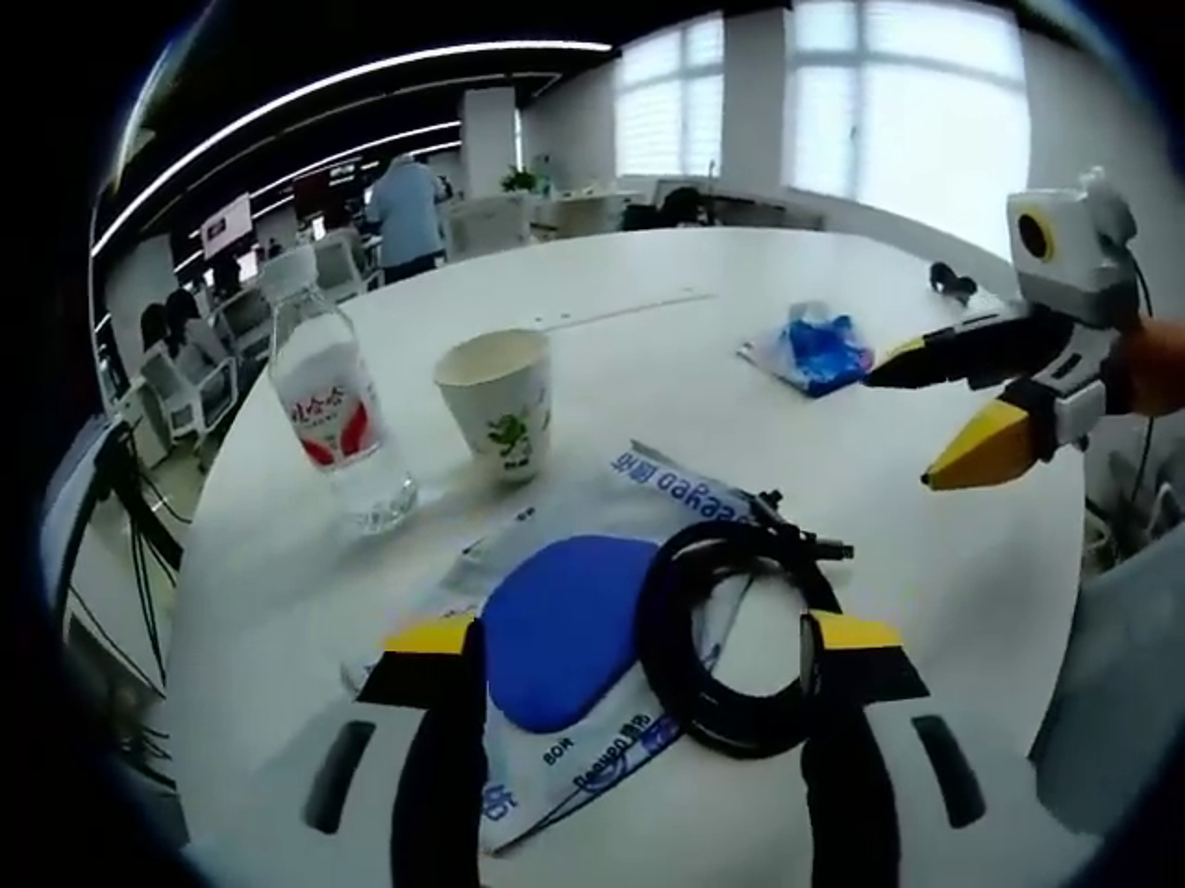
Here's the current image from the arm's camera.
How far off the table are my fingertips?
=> approx. 5.7 cm
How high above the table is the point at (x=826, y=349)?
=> approx. 1.8 cm
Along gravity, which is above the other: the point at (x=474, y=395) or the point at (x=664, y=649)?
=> the point at (x=474, y=395)
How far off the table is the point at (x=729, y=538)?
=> approx. 1.8 cm
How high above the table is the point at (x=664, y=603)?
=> approx. 1.8 cm
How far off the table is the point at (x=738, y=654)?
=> approx. 0.0 cm
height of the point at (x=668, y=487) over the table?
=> approx. 1.9 cm
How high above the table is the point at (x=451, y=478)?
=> approx. 0.0 cm
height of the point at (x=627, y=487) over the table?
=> approx. 1.5 cm
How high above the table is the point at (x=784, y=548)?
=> approx. 1.9 cm
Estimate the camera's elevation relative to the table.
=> approx. 17.7 cm
